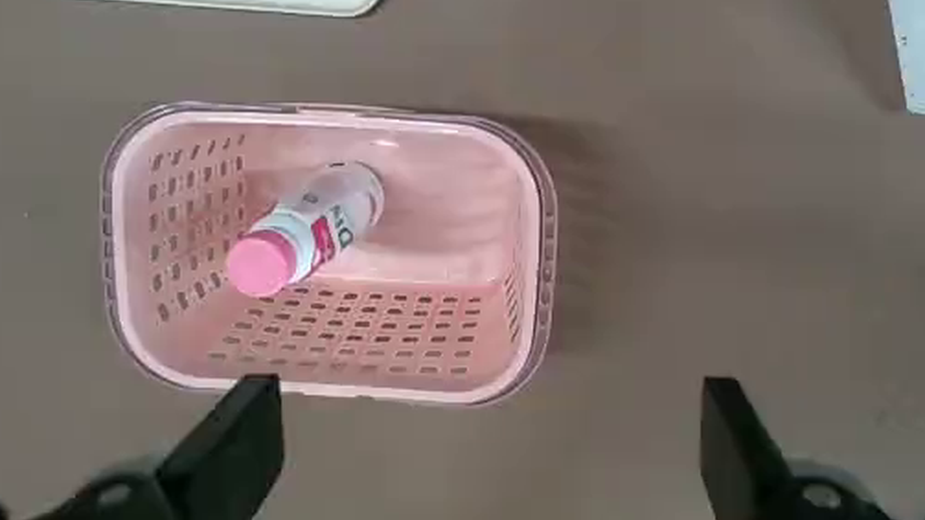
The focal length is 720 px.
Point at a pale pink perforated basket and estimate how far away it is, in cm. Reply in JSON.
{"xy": [431, 311], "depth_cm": 60.7}
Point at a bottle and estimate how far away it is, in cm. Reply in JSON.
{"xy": [317, 223], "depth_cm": 48.2}
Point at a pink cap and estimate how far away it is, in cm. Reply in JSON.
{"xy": [260, 263], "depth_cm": 43.5}
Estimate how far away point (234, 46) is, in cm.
62.0
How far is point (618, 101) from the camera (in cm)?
62.3
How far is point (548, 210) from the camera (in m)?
0.463
